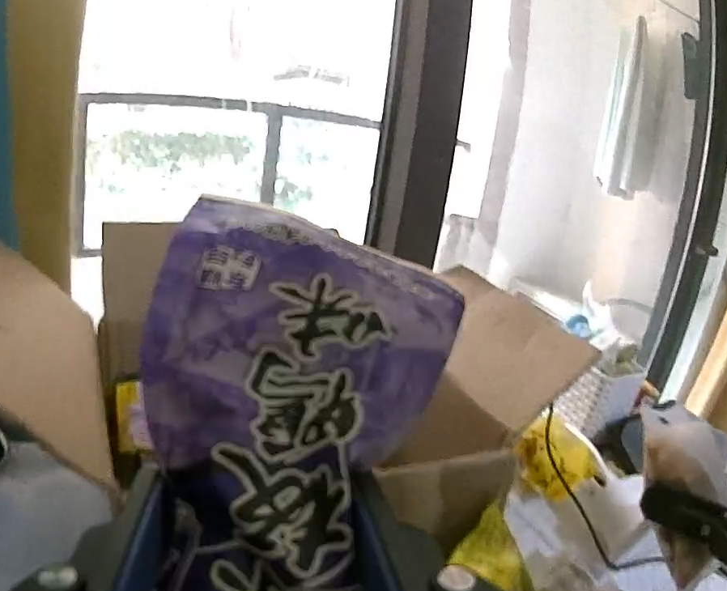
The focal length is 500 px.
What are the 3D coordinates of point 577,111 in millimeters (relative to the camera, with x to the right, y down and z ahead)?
(1018, -853, 2034)

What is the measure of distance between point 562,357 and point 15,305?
40.4 centimetres

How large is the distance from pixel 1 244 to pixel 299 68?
6.050 ft

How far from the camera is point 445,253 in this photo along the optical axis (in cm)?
230.2

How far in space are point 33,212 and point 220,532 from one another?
1.158ft

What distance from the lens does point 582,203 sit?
2.157 metres

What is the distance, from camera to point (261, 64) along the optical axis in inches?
71.48

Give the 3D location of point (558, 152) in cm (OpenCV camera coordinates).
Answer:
(95.0, -68.7, 218.1)

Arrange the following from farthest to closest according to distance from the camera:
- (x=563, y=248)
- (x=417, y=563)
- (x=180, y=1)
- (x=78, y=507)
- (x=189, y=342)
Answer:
(x=563, y=248)
(x=180, y=1)
(x=78, y=507)
(x=189, y=342)
(x=417, y=563)

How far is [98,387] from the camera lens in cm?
27.8

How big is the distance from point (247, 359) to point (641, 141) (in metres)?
1.802

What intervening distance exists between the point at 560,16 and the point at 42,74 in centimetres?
232.3

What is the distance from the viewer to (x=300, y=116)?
193.7 centimetres

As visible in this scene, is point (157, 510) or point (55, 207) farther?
point (55, 207)

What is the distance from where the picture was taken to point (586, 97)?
196.6 cm

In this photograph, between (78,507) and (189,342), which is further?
(78,507)

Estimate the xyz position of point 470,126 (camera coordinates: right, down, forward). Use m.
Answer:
(0.530, -0.794, 2.223)

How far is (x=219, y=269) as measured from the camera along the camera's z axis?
11.0 cm

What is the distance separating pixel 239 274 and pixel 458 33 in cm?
51.8

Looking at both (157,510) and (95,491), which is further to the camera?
(95,491)

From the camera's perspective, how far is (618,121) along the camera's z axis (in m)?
1.507

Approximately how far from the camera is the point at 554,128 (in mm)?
2152

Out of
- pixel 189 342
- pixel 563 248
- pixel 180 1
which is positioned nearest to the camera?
pixel 189 342
